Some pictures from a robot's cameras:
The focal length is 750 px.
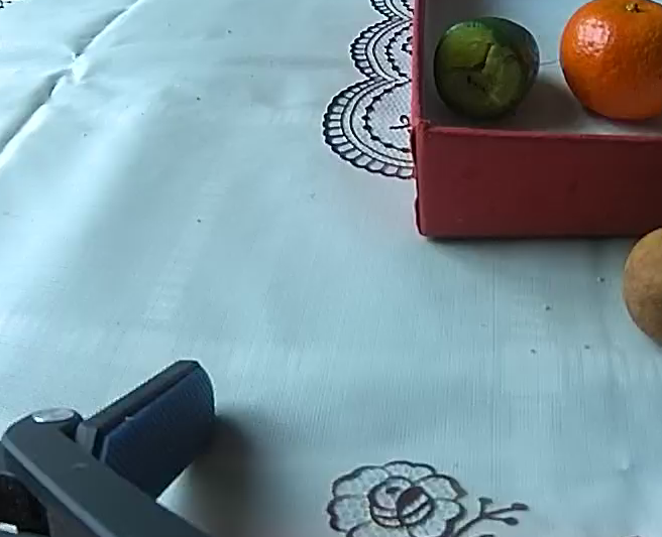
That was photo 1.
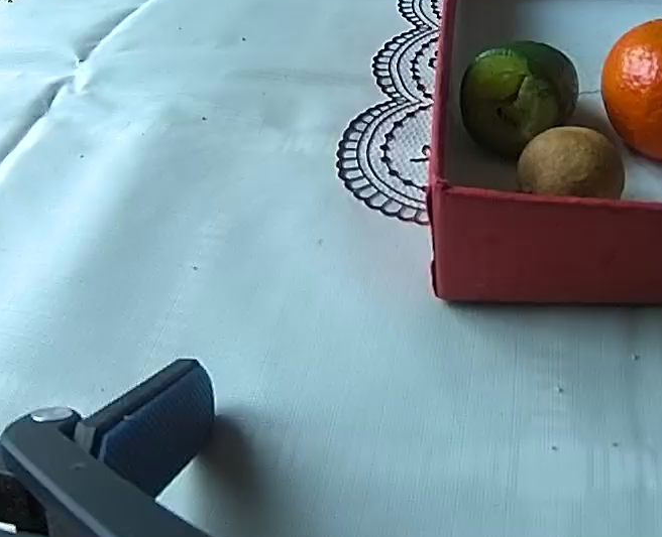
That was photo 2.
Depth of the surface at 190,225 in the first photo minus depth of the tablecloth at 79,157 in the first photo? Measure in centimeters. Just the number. -3.3
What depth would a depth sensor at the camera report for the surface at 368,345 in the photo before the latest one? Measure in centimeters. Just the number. 17.0
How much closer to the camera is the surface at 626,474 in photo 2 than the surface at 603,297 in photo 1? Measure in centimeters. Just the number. 3.8
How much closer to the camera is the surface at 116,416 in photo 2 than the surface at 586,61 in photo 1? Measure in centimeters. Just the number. 9.4
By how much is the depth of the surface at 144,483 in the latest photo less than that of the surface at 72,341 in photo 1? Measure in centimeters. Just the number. 5.5
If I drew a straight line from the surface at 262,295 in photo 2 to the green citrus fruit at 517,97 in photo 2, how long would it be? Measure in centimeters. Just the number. 8.5
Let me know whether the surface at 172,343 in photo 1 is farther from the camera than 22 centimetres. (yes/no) No
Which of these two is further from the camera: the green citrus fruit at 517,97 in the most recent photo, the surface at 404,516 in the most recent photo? green citrus fruit at 517,97 in the most recent photo
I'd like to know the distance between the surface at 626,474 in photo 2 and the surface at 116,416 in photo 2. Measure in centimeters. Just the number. 9.4
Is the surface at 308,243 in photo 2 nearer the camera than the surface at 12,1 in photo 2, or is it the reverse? surface at 308,243 in photo 2
